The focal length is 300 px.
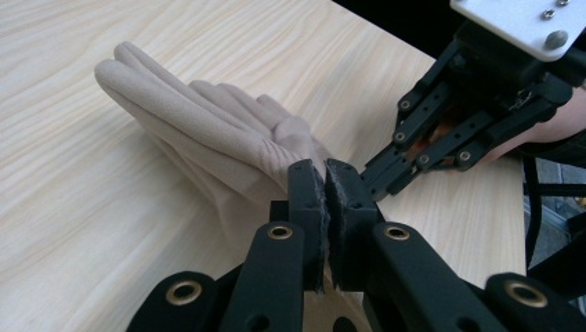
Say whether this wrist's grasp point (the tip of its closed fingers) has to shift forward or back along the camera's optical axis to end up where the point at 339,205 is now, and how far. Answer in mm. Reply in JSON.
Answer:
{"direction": "back", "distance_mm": 33}

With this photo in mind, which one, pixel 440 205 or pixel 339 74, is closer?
pixel 440 205

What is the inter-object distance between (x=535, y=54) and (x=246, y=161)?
140 millimetres

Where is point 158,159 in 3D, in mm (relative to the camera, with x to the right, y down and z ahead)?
(-84, -4, 187)

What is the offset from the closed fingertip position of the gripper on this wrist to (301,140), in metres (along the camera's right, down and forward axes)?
(-0.004, -0.025, 0.087)

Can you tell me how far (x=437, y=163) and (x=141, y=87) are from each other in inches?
6.72

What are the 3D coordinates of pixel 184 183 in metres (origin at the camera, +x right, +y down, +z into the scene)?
(-0.066, 0.010, 0.183)

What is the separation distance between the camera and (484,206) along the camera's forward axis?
0.810 ft

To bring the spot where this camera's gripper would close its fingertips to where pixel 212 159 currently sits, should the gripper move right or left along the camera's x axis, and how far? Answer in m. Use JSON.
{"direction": "left", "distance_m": 0.050}

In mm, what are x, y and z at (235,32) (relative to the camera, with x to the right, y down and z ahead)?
(-55, -127, 285)

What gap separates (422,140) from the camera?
0.209 m

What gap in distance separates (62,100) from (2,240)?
3.63 inches

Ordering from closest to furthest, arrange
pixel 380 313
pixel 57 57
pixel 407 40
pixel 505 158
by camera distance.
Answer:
pixel 380 313, pixel 57 57, pixel 505 158, pixel 407 40

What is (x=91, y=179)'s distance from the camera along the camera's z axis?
0.551 feet

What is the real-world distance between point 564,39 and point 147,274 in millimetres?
218

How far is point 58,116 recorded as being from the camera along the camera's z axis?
183 mm

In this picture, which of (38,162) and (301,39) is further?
(301,39)

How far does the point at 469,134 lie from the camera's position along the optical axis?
17.6cm

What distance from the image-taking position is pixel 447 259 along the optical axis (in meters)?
0.207

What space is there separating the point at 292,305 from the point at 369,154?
20.6 cm

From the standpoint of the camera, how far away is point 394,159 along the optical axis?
0.192 metres

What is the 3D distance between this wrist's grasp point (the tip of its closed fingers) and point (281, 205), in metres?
0.027

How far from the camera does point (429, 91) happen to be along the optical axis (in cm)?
20.1

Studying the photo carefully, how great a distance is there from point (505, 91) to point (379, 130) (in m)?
0.105

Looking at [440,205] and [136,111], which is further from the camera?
[440,205]

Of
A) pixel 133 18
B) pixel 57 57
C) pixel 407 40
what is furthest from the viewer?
pixel 407 40

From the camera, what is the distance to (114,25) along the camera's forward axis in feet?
0.792
